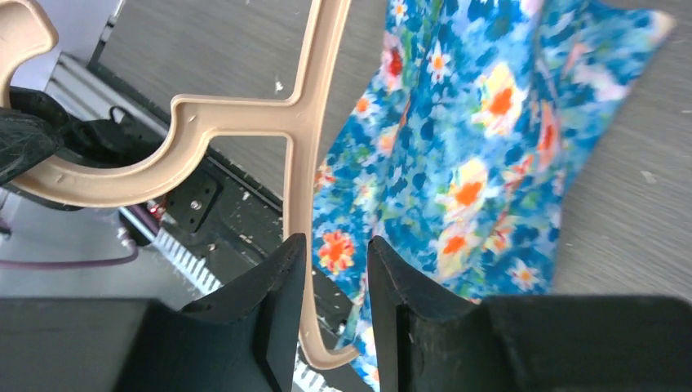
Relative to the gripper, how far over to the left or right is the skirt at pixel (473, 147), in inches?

3.1 in to the right or so.

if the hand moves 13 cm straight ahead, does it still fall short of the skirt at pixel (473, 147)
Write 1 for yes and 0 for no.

0

